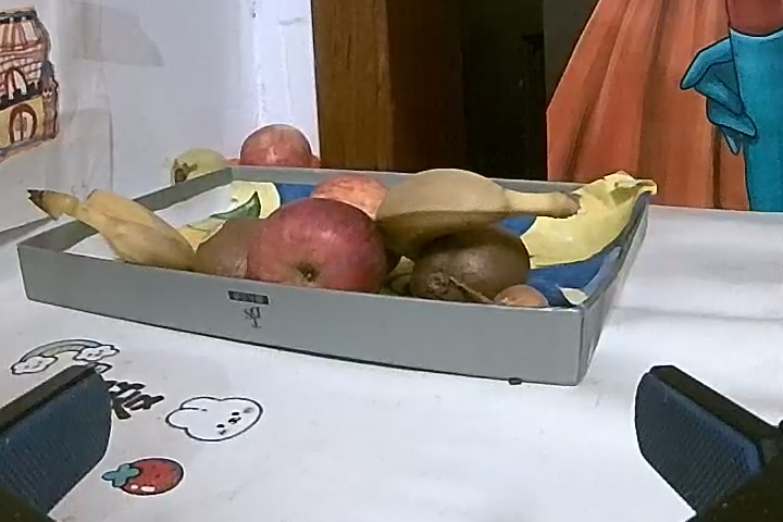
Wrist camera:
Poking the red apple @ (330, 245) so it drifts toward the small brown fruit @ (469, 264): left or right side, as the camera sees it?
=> left
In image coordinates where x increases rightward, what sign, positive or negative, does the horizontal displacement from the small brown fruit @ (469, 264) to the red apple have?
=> negative
